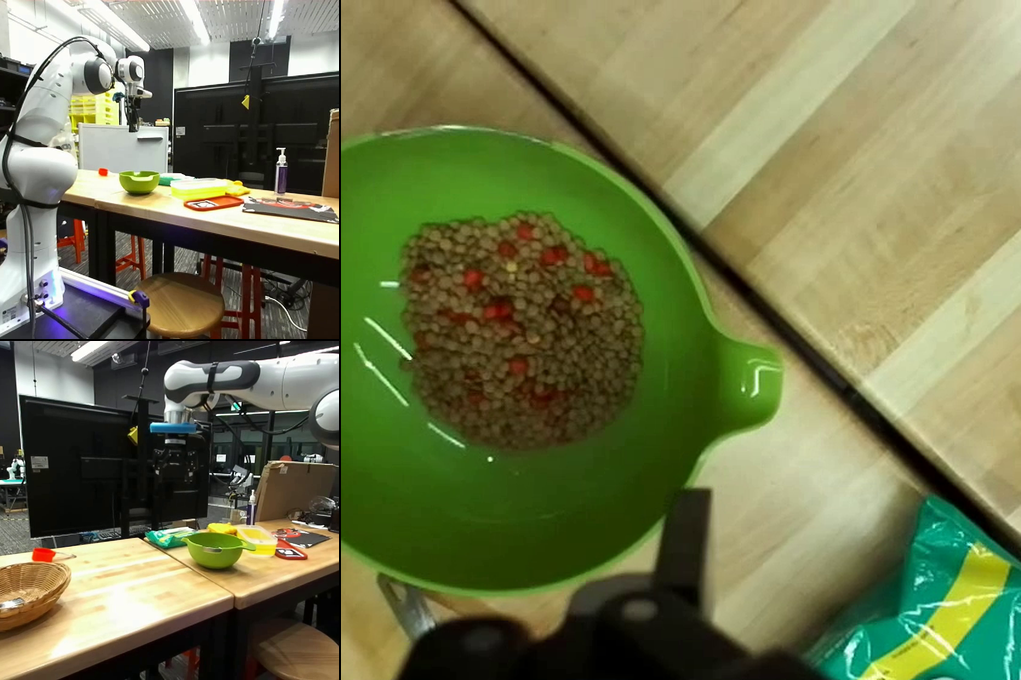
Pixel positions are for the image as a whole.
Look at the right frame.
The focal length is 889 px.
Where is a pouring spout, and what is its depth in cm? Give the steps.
Position in the image: (750, 394)
Opposite edges: (749, 428), (751, 344)
Apparent size = sqrt((751 - 749)^2 + (428 - 344)^2) = 84 px
Actual size ≈ 3.4 cm
Distance from the camera = focal length * actual size / apparent size = 889 * 3.4 / 84 = 36.0 cm
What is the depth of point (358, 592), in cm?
45.6
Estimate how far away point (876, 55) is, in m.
0.391
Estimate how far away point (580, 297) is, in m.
0.406
